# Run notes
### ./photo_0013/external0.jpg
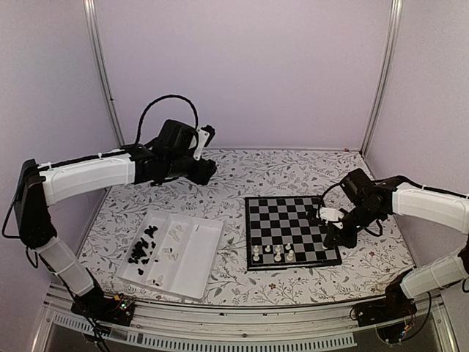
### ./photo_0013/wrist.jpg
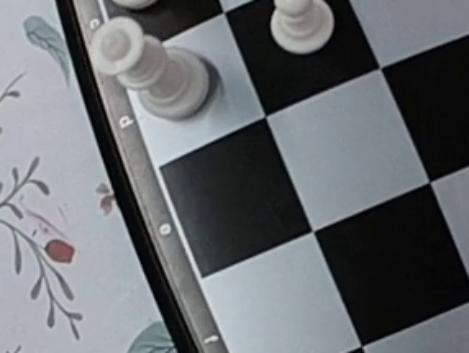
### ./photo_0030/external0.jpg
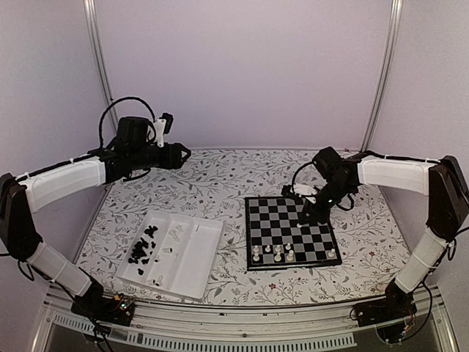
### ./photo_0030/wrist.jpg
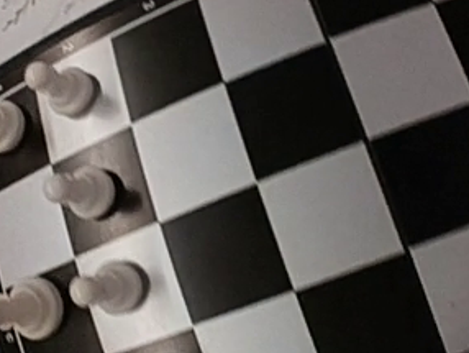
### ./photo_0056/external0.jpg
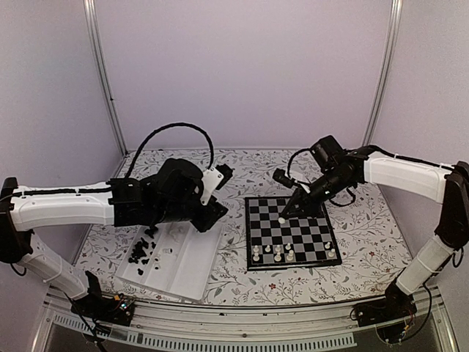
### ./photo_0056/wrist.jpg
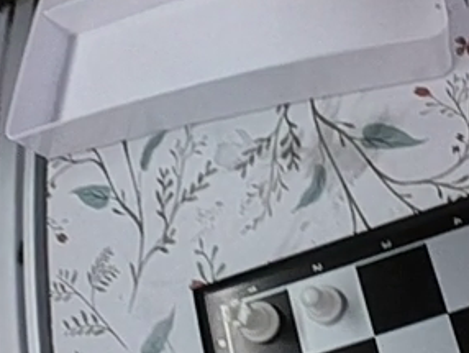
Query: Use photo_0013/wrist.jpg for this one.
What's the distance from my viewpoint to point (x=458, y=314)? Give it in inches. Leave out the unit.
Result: 5.0
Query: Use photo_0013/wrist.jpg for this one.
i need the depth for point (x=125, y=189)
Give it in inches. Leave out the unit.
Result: 5.9
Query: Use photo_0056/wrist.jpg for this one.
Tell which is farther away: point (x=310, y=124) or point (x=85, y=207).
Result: point (x=85, y=207)
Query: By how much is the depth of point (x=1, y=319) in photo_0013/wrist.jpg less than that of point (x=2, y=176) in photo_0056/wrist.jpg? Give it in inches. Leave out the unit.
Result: 7.8
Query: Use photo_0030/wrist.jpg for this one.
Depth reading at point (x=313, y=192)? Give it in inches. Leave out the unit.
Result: 5.9
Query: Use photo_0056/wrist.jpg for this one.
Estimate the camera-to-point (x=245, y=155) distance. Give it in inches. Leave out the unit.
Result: 11.6
